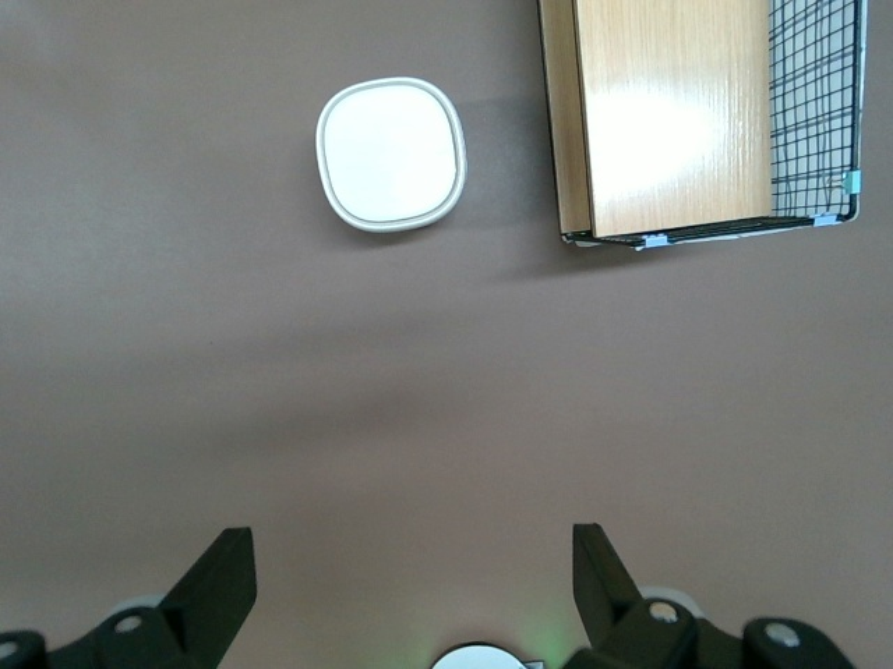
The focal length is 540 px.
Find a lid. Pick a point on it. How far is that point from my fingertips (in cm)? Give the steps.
Where the fingertips would meet: at (418, 520), depth ≈ 15.5 cm
Lid: at (388, 133), depth ≈ 47.7 cm
Ahead = object depth - fingertip depth = 47.7 - 15.5 = 32.2 cm
Right of the fingertips ≈ -4.7 cm
Down from the fingertips ≈ -23.4 cm
Total distance = √(ahead² + right² + down²) = √(32.2² + (-4.7)² + (-23.4)²) = 40.1 cm
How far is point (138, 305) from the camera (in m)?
0.647
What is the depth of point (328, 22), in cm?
58.7
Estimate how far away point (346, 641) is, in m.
0.734
